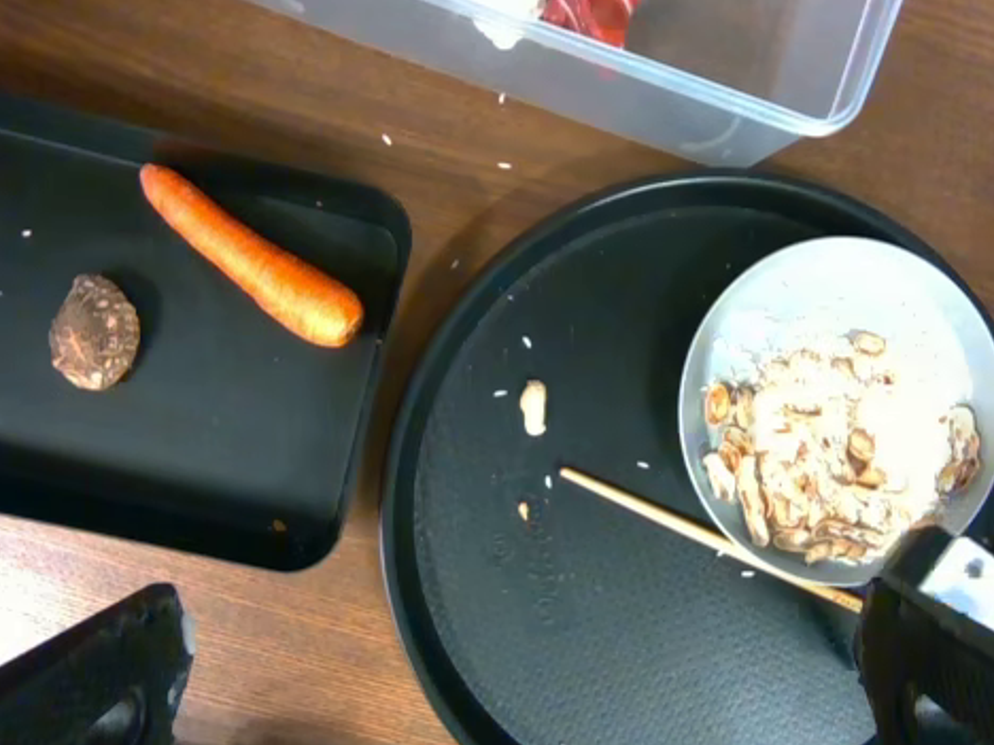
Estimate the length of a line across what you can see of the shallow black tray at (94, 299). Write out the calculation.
Actual size ≈ 19.7 cm
Edge pixels: (41, 518), (135, 131)
Size in pixels = √((135 - 41)² + (518 - 131)²) = 398 px
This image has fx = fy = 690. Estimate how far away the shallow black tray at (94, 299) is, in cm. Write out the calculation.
Distance = focal length × actual size / size in pixels = 690 × 19.7 / 398 = 34.2 cm
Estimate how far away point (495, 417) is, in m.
0.369
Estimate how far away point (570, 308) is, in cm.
37.5
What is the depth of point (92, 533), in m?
0.333
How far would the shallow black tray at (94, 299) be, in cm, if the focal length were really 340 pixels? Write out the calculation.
Distance = focal length × actual size / size in pixels = 340 × 19.7 / 398 = 16.8 cm
